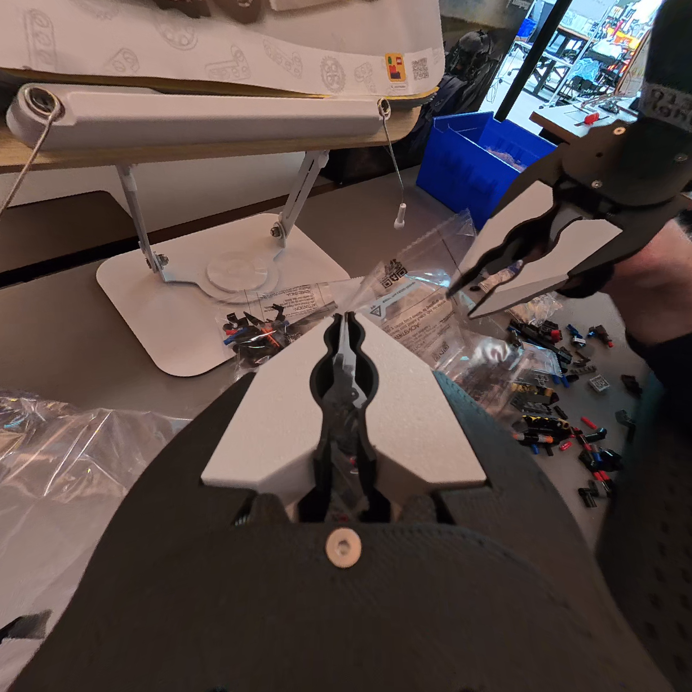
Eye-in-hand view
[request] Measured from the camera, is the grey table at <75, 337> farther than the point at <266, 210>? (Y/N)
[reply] N
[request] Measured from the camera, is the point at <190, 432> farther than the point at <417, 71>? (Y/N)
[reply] N
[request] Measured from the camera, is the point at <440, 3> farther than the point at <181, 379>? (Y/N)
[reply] Y
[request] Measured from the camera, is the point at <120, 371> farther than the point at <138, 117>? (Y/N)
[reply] Y
